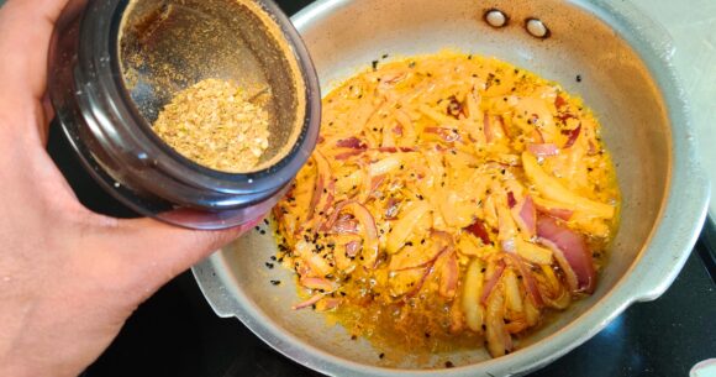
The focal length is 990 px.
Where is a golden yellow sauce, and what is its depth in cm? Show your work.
Position in the image: (449, 204)
Opposite edges: (282, 241), (612, 167)
Size in the image = √((612 - 282)² + (241 - 167)²) = 338 px
Actual size ≈ 15.6 cm
Distance from the camera = focal length × actual size / size in the image = 990 × 15.6 / 338 = 45.7 cm
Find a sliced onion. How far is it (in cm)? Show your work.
Position in the image: (569, 251)
Opposite edges: (542, 216), (594, 287)
Size in the image = √((594 - 542)² + (287 - 216)²) = 88 px
Actual size ≈ 3.9 cm
Distance from the camera = focal length × actual size / size in the image = 990 × 3.9 / 88 = 43.9 cm
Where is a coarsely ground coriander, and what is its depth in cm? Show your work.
Position in the image: (215, 126)
Opposite edges: (162, 110), (267, 144)
Size in the image = √((267 - 162)² + (144 - 110)²) = 110 px
Actual size ≈ 4.3 cm
Distance from the camera = focal length × actual size / size in the image = 990 × 4.3 / 110 = 38.7 cm
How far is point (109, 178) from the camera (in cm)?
34.7
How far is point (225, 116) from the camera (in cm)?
38.8
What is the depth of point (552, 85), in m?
0.499
